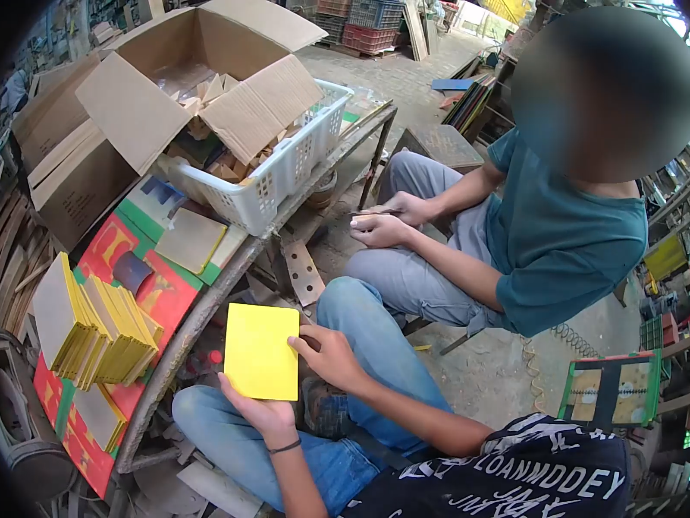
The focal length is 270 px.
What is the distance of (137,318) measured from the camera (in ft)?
1.136

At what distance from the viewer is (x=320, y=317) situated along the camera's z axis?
461mm

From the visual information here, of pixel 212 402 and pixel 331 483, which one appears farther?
pixel 212 402

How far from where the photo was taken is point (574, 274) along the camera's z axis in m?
0.291

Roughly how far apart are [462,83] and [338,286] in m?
2.877

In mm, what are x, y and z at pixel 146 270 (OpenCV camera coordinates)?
(-407, 20, 430)

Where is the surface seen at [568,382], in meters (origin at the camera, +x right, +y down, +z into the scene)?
(1.281, 0.716, 1.000)

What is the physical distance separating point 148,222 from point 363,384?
55.0 centimetres

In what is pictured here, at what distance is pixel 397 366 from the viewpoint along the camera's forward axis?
395 millimetres

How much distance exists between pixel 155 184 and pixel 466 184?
78.2 cm

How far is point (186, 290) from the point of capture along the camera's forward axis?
16.87 inches

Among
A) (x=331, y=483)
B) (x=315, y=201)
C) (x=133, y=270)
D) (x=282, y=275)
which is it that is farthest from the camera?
(x=315, y=201)

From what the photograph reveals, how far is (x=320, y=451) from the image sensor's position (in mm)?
356

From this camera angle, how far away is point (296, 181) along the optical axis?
523mm

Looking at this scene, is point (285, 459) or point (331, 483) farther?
point (331, 483)

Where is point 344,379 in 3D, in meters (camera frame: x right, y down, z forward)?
(-0.003, 0.159, 0.327)

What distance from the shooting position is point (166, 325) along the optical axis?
1.290 ft

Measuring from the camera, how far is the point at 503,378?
1.044 m

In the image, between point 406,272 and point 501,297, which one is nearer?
point 501,297

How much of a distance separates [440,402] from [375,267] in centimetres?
28.6

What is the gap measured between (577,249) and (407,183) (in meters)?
0.526

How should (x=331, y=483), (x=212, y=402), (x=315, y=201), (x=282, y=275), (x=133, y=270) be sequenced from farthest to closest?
(x=315, y=201) → (x=282, y=275) → (x=133, y=270) → (x=212, y=402) → (x=331, y=483)

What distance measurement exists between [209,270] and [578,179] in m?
0.669
